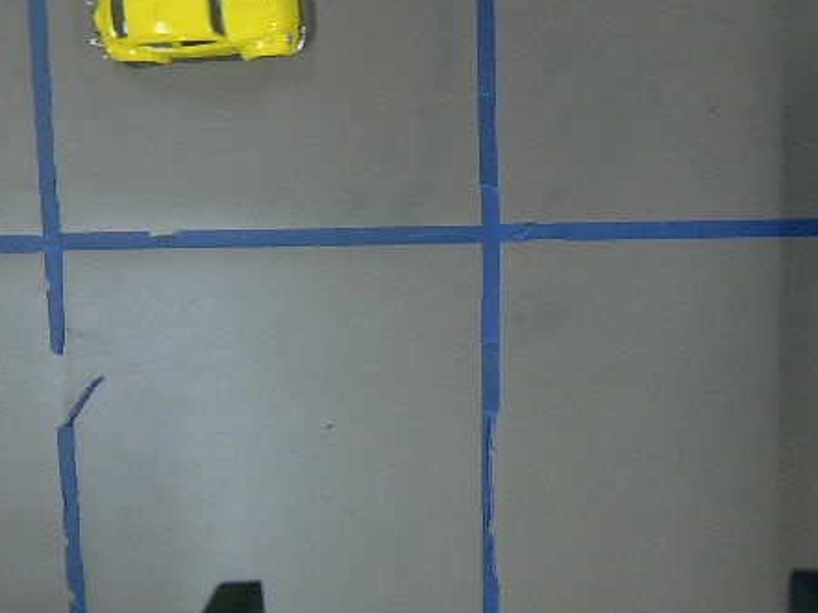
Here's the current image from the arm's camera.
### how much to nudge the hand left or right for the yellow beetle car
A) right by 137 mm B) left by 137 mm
B

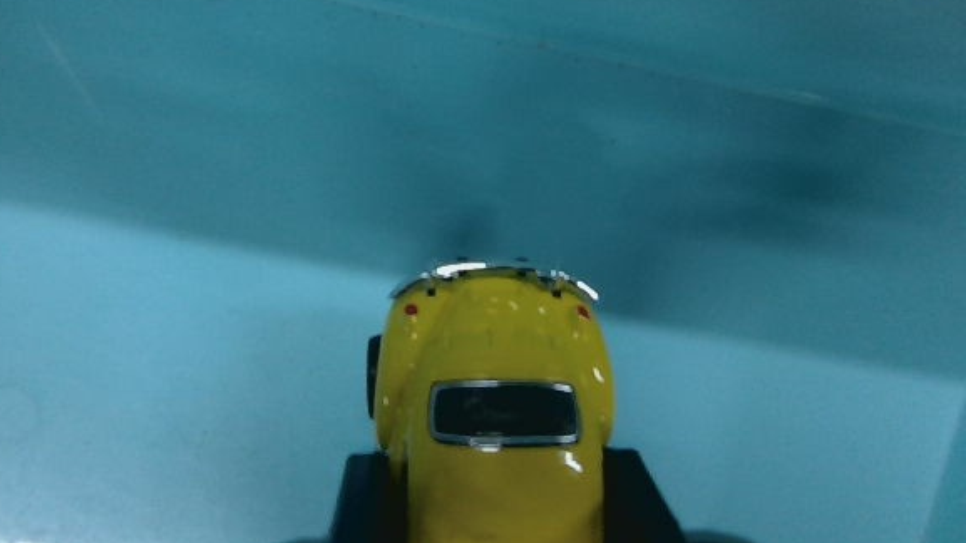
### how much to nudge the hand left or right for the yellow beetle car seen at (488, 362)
left by 2 mm

